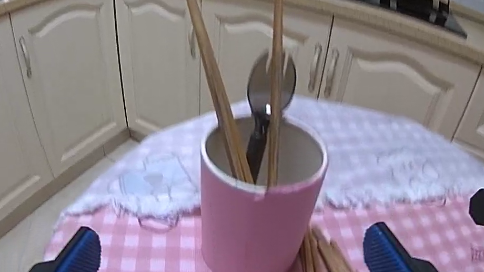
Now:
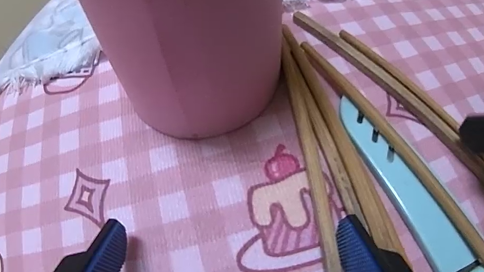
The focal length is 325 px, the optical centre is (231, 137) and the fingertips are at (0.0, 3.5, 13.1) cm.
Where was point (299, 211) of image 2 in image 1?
out of view
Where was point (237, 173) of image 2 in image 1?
out of view
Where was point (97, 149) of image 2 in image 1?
out of view
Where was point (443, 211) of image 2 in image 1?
out of view
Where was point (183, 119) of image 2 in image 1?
out of view
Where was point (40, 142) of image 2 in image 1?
[135, 258]
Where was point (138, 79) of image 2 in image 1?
[224, 252]
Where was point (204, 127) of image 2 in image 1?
out of view
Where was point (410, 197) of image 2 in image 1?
out of view
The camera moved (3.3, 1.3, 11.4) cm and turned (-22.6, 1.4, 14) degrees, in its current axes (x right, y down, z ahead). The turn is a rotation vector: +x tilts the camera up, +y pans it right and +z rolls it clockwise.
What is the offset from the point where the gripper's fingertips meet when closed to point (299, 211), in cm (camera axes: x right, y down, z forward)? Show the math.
In image 1: out of view, so can't triangulate
Depth by eye ≈ 12.7 cm
Right of the camera ≈ 2.8 cm
Down from the camera ≈ 3.0 cm
Offset = (right, down, depth) − fingertips = (2.8, 3.0, 12.7) − (0.0, 3.5, 13.1) = (2.8, -0.5, -0.4) cm
Is that point where the fingertips would close? maybe
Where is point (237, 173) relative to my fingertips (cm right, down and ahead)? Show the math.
In image 1: out of view, so can't triangulate
Depth by eye ≈ 13.8 cm
Right of the camera = (x − centre x) × depth / focal length = (237 − 231) × 13.8 / 325 = 0.3 cm
Down from the camera = (y − centre y) × depth / focal length = (173 − 137) × 13.8 / 325 = 1.5 cm
Offset = (right, down, depth) − fingertips = (0.3, 1.5, 13.8) − (0.0, 3.5, 13.1) = (0.3, -2.0, 0.7) cm
Is that point where the fingertips would close? maybe
